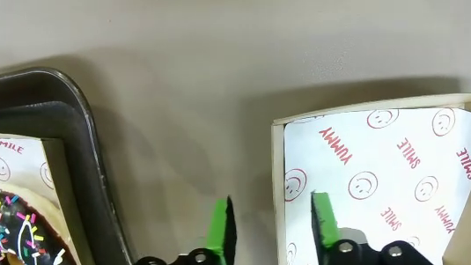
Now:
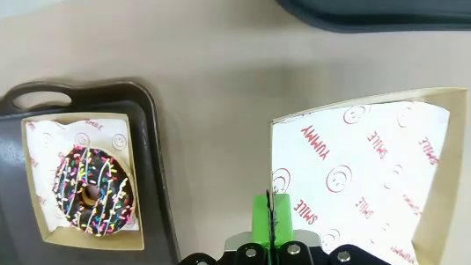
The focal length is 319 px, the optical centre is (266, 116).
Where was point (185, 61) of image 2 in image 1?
[161, 19]
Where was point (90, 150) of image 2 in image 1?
[0, 198]
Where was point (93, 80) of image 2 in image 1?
[6, 64]
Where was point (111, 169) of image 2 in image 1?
[34, 235]
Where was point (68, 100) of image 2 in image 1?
out of view
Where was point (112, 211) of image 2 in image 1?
out of view
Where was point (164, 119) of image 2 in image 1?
[124, 135]
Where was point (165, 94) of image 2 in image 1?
[123, 87]
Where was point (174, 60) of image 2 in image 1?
[140, 18]
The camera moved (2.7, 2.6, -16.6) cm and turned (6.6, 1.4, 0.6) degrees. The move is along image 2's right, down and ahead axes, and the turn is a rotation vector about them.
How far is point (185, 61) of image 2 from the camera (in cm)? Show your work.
Match in image 1: (161, 19)
Lens distortion: too large to triangulate
Depth by eye ≈ 31.7 cm
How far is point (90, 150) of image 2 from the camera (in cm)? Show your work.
Match in image 1: (0, 198)
Lens distortion: too large to triangulate
Depth by eye ≈ 28.4 cm
